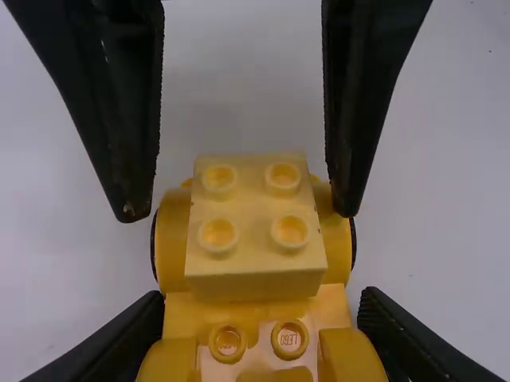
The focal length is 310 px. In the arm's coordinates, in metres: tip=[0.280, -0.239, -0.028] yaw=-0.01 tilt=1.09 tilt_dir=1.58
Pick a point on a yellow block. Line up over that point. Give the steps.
Yellow block: at (256, 246)
Where the gripper would land: (263, 306)
Error right in the picture: about 0.000 m
Error up in the picture: about 0.004 m
Picture right, in the arm's axes = (cos(yaw), sin(yaw)) = (cos(-0.01), sin(-0.01)) = (1.000, -0.010)
Picture up, in the arm's axes = (-sin(yaw), cos(yaw)) = (0.010, 1.000)
Move = error right * picture right + error up * picture up = 0.000 * (1.000, -0.010) + 0.004 * (0.010, 1.000) = (0.000, 0.004) m
New position = tip + move = (0.280, -0.239) + (0.000, 0.004) = (0.280, -0.235) m
Distance to move = sqrt(0.000^2 + 0.004^2) = 0.004 m
Already lined up (within 0.02 m)? 0.004 < 0.02, so yes
